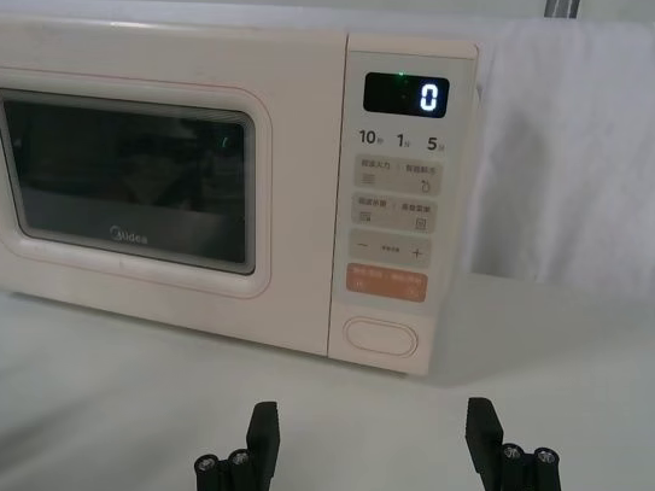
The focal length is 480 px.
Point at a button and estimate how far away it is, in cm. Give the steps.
Pixel: (368, 334)
Opposite edges: (344, 330), (417, 343)
Apparent size = √((417 - 344)² + (343 - 330)²) = 74 px
True size ≈ 5.6 cm
Depth = focal length · true size / apparent size = 480 · 5.6 / 74 = 36.3 cm
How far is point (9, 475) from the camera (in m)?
0.275
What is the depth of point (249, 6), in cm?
66.9
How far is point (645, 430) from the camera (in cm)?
35.1
